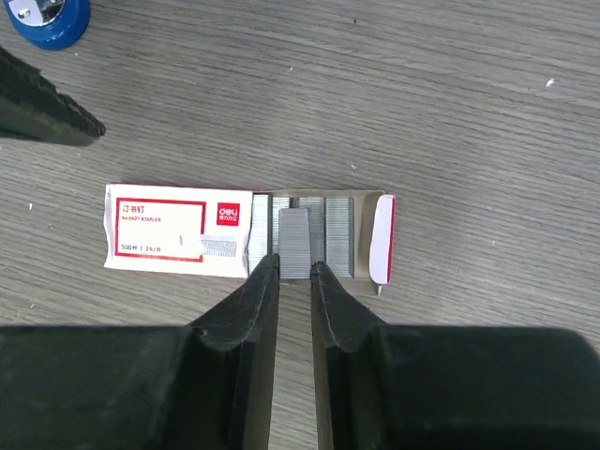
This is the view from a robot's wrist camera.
Q1. Using depth, how far is pixel (38, 222) from the box at (179, 239)?
A1. 0.080 m

Q2. What's the range from the camera to pixel (22, 299)?
A2. 0.183 m

Q3. What depth would a depth sensor at the camera report for pixel (411, 220)?
A3. 0.164 m

Q4. Compute the depth of the box at (179, 239) in camera coordinates.
A4. 0.162 m

Q5. How far would I have to move to get from pixel (215, 309) to pixel (29, 162) in a straight line?
A5. 0.153 m

